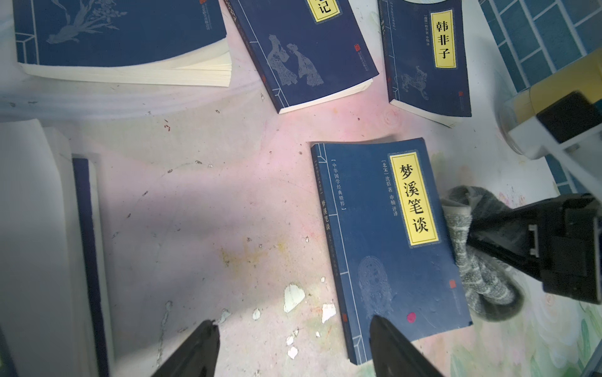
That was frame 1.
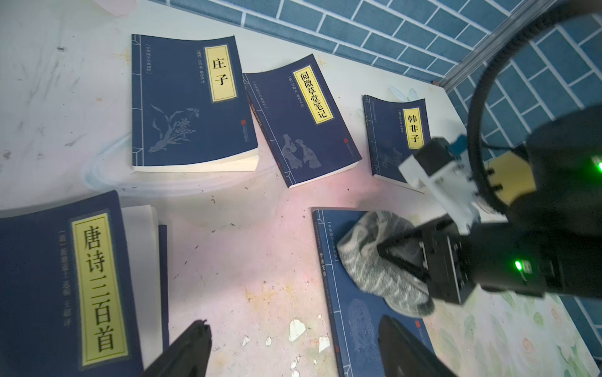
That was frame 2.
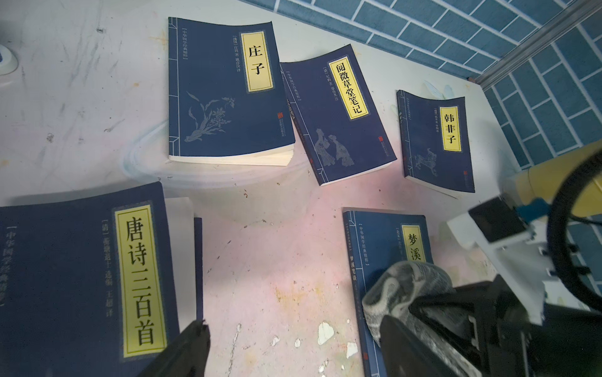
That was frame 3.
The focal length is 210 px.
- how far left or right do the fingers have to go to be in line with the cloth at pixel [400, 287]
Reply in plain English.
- 11.9 centimeters right to line up with the cloth at pixel [400, 287].
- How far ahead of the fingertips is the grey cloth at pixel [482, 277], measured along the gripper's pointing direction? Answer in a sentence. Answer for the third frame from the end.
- The grey cloth at pixel [482, 277] is 9.7 centimeters ahead.
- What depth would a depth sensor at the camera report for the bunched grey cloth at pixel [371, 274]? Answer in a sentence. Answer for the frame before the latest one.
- Its depth is about 25.5 centimeters.
